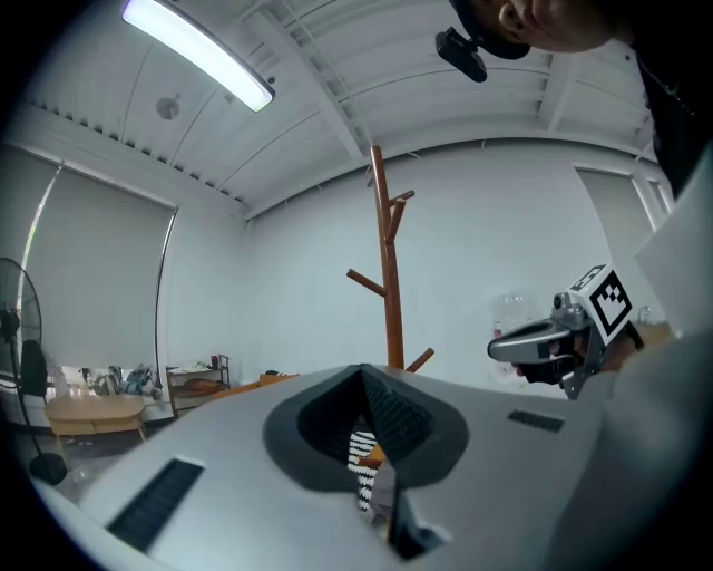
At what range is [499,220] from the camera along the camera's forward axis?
3.303 ft

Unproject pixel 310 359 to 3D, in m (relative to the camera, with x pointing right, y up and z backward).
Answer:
(-0.445, -0.690, -1.453)

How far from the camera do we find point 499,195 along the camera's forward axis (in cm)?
102.2

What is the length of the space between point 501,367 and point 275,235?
249.7cm

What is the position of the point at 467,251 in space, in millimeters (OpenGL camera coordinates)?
(790, 245, -1084)

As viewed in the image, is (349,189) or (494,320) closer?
(494,320)

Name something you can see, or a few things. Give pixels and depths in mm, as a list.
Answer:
- coat rack [389,280]: 336 mm

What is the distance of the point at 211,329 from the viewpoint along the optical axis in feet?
5.18

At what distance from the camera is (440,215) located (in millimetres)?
1208

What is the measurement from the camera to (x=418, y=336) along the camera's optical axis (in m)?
1.13

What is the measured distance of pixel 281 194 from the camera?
1.78m

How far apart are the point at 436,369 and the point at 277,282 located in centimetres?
173.6

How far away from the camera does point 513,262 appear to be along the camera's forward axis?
0.93m

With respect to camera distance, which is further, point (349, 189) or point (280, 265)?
point (280, 265)

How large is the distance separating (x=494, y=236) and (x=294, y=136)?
1917mm

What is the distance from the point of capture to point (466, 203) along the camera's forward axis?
1135 millimetres

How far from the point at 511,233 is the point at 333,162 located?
174.5 cm

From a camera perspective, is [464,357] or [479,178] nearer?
[464,357]
